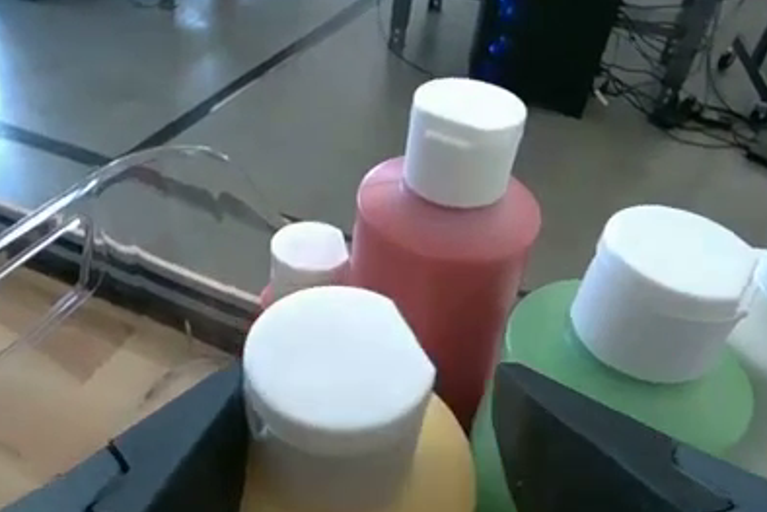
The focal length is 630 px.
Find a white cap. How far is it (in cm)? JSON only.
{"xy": [466, 127], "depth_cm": 14.2}
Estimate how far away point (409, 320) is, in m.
0.164
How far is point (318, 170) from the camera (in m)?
2.016
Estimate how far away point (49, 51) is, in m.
2.588
